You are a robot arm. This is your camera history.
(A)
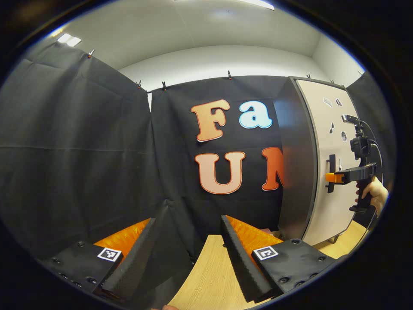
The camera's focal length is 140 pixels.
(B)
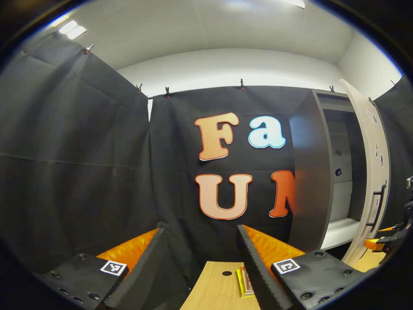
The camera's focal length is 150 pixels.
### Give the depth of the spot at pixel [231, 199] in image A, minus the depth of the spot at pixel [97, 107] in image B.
33.9 cm

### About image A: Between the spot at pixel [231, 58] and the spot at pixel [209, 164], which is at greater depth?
the spot at pixel [231, 58]

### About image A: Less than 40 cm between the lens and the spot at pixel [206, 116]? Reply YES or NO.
NO

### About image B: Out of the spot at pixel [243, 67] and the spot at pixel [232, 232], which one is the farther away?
the spot at pixel [243, 67]

